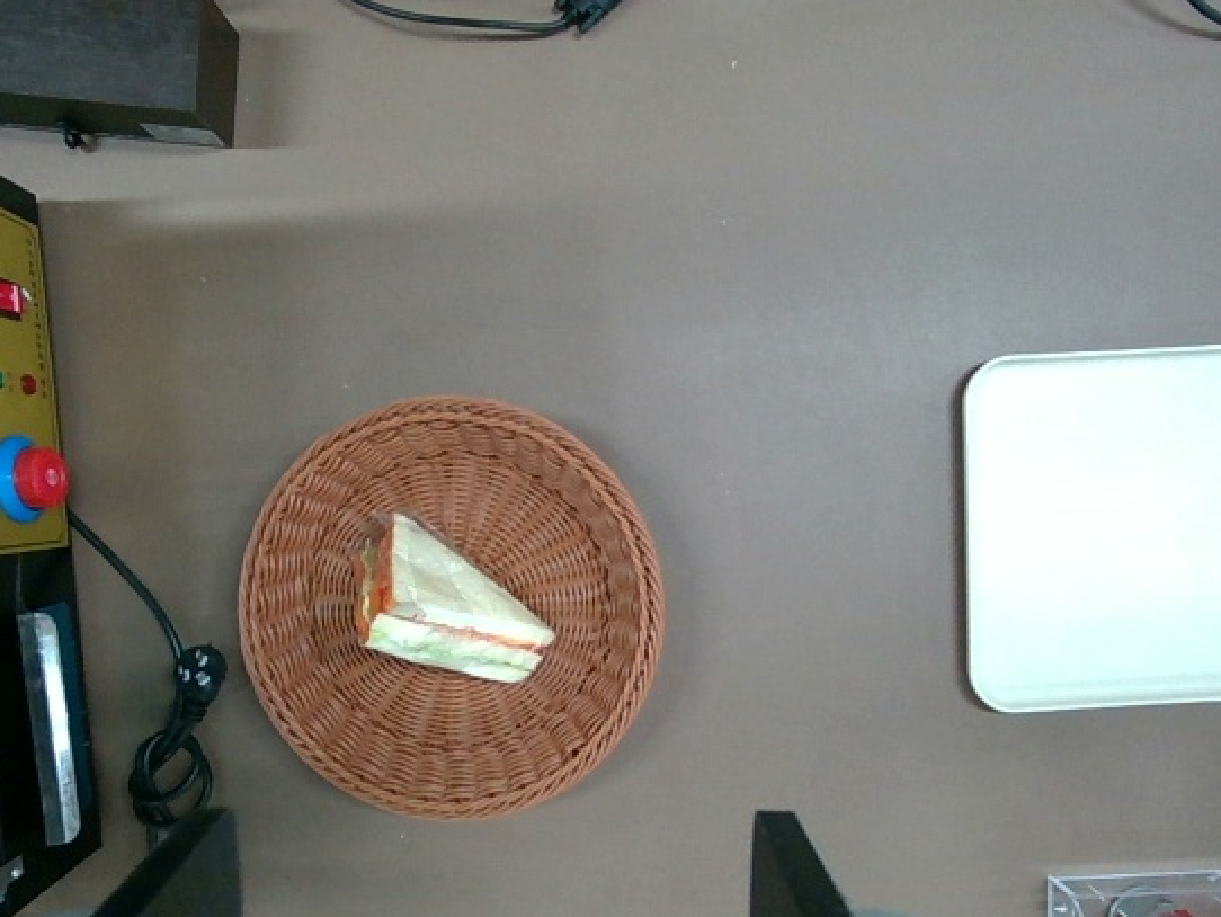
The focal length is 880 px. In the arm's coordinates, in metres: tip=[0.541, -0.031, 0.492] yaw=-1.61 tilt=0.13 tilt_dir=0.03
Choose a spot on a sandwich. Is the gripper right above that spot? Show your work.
Sandwich: pixel (444, 604)
Where the gripper would land: (553, 591)
Error right in the image ≈ -0.065 m
Error up in the image ≈ 0.000 m
Image right, in the arm's axes = (cos(yaw), sin(yaw)) = (cos(-1.61), sin(-1.61)) = (-0.039, -0.999)
Image up, in the arm's axes = (-sin(yaw), cos(yaw)) = (0.999, -0.039)
Move = error right * image right + error up * image up = -0.065 * (-0.039, -0.999) + 0.000 * (0.999, -0.039) = (0.003, 0.065) m
Goal = tip + move = (0.541, -0.031) + (0.003, 0.065) = (0.544, 0.034) m
Length of the move = sqrt(0.003^2 + 0.065^2) = 0.065 m
Lined up (within 0.02 m)? 0.065 >= 0.02, so no
